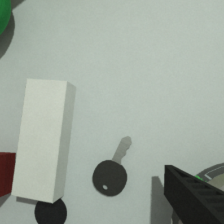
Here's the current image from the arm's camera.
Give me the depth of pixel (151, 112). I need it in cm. 16.7
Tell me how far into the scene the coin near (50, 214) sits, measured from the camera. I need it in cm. 16.9
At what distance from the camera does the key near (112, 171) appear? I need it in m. 0.164
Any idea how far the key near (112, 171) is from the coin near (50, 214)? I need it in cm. 5.3
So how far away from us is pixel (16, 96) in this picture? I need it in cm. 18.4
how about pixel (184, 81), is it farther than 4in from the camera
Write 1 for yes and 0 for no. 1
